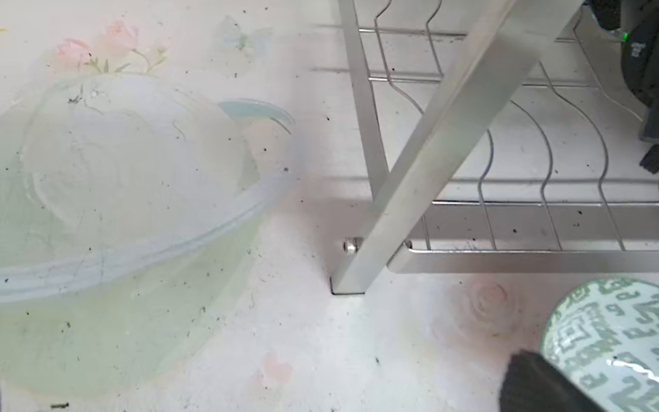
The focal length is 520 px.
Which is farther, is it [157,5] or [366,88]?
[157,5]

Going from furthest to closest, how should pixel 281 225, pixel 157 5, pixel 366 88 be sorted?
pixel 157 5 > pixel 281 225 > pixel 366 88

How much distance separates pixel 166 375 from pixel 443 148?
0.187 meters

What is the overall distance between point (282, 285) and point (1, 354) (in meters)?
0.154

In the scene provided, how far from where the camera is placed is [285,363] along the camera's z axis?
1.003 ft

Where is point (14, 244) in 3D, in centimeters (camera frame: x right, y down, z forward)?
(-18.5, 2.1, 29.3)

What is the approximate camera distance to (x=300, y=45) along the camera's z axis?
39.6 cm

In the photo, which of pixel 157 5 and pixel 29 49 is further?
pixel 157 5

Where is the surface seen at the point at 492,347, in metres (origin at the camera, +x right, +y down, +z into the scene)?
(0.089, 0.070, 0.336)

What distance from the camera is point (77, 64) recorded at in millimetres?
347

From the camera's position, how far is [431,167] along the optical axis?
0.207 m

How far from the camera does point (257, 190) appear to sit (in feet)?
1.117

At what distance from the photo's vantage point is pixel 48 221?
0.991 feet

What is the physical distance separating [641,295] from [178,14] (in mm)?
338

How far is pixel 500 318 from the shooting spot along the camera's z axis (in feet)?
1.128

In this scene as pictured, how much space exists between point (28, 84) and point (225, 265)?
0.185 m

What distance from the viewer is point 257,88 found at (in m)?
0.372

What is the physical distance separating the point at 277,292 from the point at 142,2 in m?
0.236

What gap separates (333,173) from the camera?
35.9cm

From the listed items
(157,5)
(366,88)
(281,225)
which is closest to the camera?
(366,88)

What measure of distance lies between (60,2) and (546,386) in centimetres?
40.1

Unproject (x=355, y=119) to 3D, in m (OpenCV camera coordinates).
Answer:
(0.016, -0.061, 0.379)
